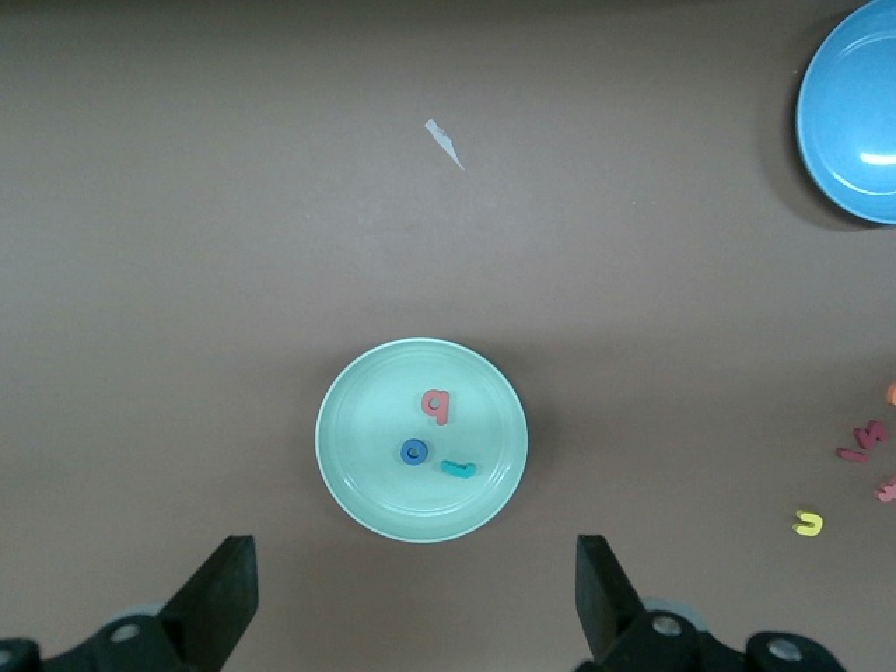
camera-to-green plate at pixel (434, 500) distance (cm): 53.1
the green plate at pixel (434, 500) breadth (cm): 19.6
